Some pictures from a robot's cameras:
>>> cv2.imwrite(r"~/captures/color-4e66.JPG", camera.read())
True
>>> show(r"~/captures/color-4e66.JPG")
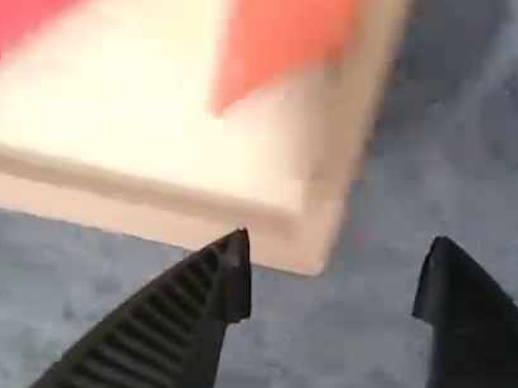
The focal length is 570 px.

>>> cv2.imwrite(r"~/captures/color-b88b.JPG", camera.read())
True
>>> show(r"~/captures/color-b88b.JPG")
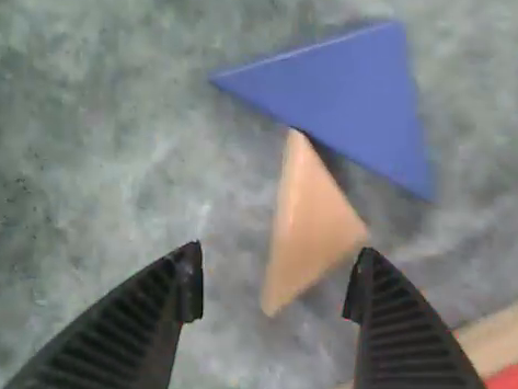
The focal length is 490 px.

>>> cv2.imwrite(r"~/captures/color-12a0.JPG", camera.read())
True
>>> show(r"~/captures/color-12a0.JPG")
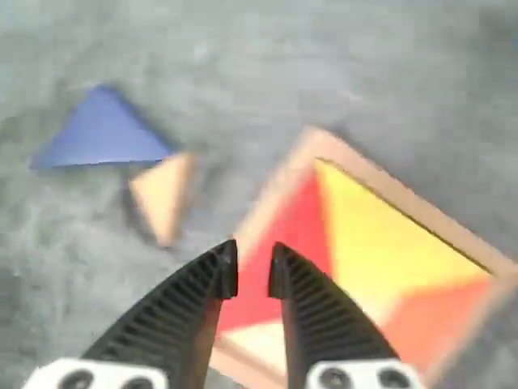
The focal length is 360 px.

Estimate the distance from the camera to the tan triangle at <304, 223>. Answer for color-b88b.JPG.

Its depth is about 12.6 cm.

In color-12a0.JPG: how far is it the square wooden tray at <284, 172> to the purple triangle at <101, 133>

My estimate is 8.0 cm.

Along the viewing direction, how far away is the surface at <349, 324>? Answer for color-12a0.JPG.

Depth: 9.0 cm.

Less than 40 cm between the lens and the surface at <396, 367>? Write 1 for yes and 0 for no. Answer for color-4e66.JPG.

1

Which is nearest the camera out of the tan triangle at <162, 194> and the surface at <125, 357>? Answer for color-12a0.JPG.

Should be the surface at <125, 357>.

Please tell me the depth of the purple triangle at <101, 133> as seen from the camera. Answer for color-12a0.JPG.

The camera is 15.6 cm from the purple triangle at <101, 133>.

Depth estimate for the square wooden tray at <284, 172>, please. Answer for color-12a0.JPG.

Somewhere near 16.1 cm.

